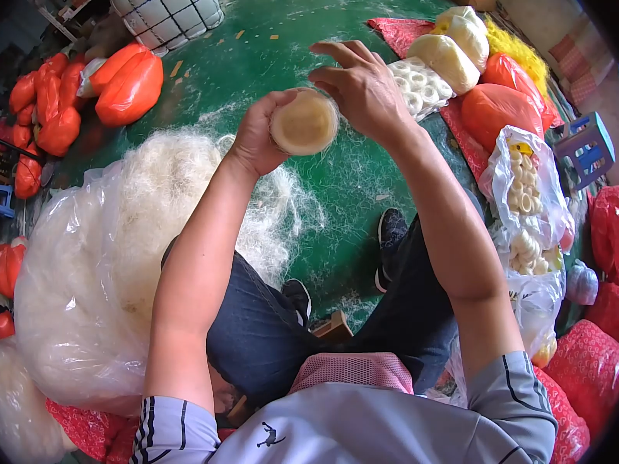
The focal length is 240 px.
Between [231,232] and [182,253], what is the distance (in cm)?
7.0

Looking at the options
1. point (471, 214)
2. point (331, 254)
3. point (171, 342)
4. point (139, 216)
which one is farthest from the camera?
point (331, 254)

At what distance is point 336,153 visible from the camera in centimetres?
88.1

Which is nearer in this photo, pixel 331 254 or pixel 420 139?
pixel 420 139

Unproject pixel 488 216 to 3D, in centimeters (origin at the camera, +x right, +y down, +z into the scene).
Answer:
(79.4, -6.8, 83.1)

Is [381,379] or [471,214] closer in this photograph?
[471,214]

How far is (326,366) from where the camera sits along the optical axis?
0.335 metres

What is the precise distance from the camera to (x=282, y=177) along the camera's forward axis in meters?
0.756

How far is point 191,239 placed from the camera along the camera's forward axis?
0.863 ft

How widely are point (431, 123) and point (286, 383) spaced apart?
1.087 m

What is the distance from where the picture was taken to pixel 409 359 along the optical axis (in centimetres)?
33.6

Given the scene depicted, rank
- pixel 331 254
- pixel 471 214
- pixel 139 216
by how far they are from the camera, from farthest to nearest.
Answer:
1. pixel 331 254
2. pixel 139 216
3. pixel 471 214

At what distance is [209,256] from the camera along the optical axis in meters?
0.266

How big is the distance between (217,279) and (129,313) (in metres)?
0.421

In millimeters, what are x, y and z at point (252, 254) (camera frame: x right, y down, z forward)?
(-170, 65, 689)

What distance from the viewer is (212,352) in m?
0.342

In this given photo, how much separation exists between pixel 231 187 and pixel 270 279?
1.787 feet

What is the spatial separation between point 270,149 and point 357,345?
0.379 metres

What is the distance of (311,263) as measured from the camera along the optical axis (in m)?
0.830

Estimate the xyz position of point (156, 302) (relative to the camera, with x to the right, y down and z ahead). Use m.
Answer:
(-0.188, 0.088, 0.240)

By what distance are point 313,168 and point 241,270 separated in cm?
60.2

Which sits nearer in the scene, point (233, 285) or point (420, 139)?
point (420, 139)

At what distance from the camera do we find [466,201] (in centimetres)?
24.3
